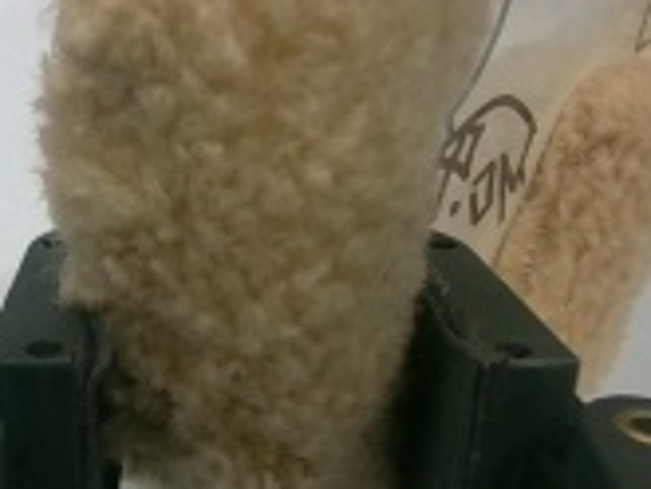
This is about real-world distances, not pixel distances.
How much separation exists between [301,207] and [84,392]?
0.088 feet

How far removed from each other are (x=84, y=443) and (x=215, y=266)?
2.1 centimetres

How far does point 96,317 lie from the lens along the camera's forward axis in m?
0.085

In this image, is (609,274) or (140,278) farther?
(609,274)

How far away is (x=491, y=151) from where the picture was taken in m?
0.137

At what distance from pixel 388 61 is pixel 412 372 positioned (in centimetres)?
3.4

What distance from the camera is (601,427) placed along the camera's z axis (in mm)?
80

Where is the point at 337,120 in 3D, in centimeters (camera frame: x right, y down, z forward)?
(0.1, -1.0, 7.6)

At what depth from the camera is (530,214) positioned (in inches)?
6.00

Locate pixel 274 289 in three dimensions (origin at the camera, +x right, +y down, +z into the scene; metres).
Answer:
(-0.005, 0.004, 0.079)

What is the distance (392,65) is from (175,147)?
20 mm

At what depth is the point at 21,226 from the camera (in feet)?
0.594

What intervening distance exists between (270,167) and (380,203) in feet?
0.034

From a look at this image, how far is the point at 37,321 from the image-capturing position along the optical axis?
0.084m

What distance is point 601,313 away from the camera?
0.499 ft

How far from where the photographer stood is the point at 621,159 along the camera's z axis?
0.150 metres

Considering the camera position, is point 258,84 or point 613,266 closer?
point 258,84

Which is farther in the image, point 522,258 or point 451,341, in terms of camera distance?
point 522,258

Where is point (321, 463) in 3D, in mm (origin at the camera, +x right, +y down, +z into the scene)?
(0, 22, 86)

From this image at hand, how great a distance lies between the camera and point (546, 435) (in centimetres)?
8.3
